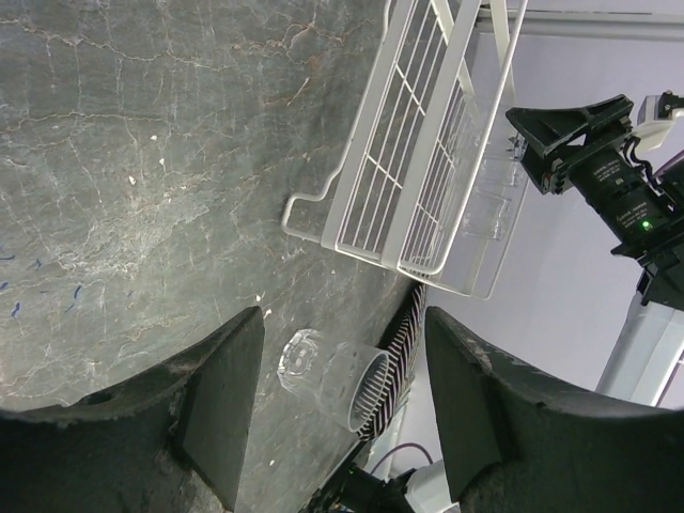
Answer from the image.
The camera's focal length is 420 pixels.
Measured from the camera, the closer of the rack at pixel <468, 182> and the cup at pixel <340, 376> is the rack.
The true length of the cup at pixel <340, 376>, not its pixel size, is 11 centimetres.
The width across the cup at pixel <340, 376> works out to 7 centimetres.
